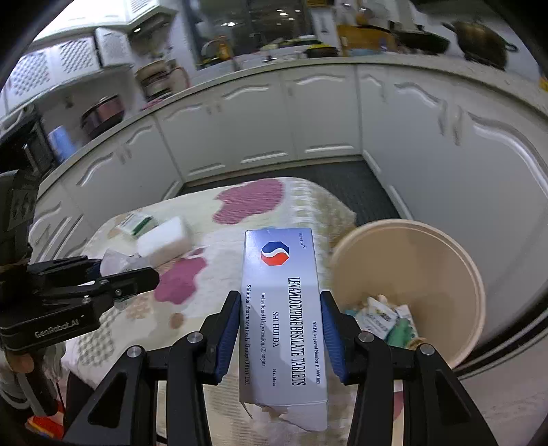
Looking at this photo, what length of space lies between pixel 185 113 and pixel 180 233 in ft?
4.319

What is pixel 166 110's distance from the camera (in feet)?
3.628

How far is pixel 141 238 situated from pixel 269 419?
0.307m

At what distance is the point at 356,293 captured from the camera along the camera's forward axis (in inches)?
16.64

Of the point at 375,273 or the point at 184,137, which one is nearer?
the point at 375,273

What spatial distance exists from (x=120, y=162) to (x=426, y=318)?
1.443 metres

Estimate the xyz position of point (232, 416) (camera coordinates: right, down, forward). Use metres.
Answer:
(-0.037, 0.146, 0.132)

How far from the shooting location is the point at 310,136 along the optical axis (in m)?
1.261

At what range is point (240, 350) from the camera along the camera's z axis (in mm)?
99

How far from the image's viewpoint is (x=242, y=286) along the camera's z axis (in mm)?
122

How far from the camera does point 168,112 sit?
1.116 m

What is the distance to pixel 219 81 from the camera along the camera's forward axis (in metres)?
0.983

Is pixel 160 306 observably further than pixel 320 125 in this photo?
No

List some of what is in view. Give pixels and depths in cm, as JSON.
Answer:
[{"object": "dark floor mat", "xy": [343, 182], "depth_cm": 119.8}, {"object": "pale blue tablet box", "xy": [283, 309], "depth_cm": 11.1}, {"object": "beige bin", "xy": [411, 261], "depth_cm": 35.4}]

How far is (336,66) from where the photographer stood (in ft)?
2.904

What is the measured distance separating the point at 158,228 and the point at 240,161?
4.214 ft

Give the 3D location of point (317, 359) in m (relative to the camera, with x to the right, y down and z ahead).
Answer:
(0.021, 0.057, 0.093)

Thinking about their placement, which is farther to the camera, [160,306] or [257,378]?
[160,306]
